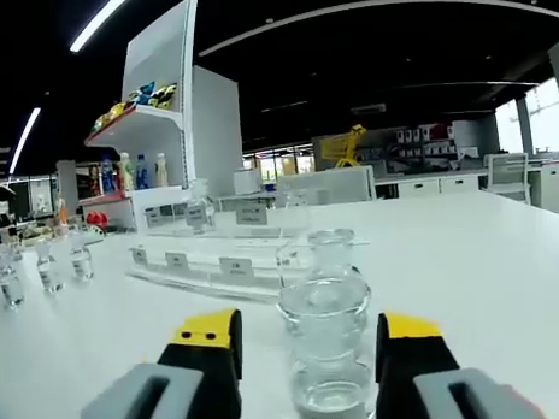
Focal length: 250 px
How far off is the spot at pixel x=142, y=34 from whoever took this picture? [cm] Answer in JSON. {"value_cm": 132.1}
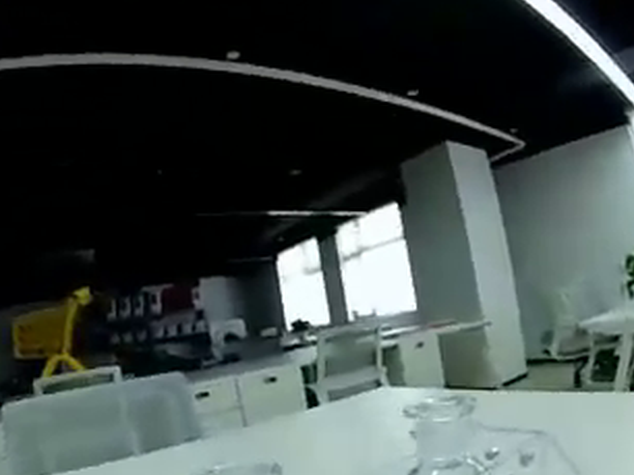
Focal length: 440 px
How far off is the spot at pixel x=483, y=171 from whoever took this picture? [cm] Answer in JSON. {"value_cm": 455.2}
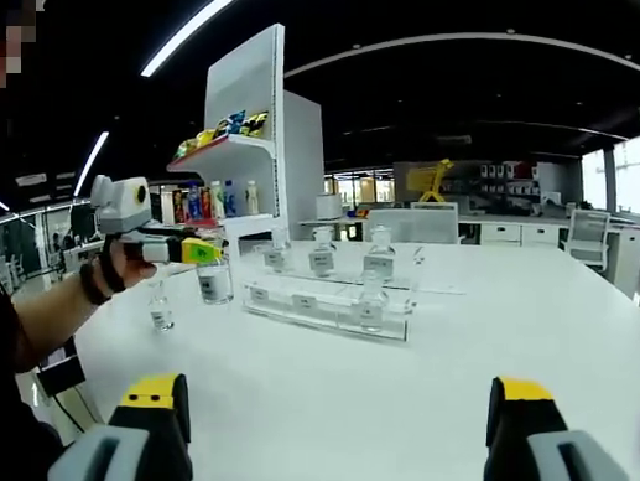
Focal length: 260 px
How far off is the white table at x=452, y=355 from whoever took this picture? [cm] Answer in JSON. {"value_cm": 29.2}
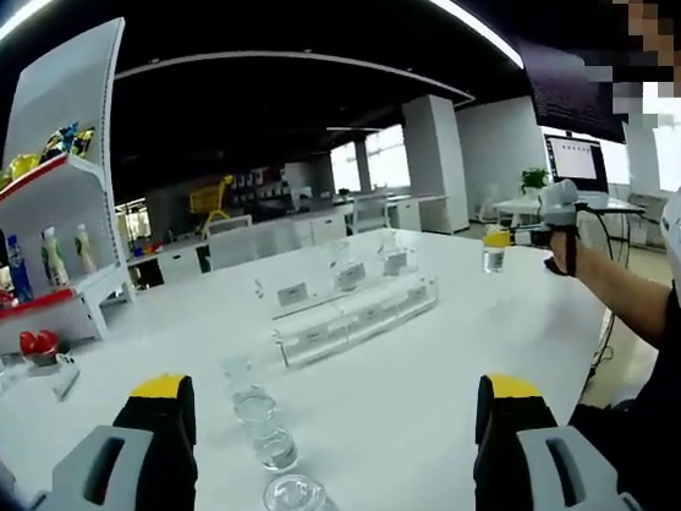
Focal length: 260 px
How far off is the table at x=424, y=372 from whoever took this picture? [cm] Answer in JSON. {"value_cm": 32.8}
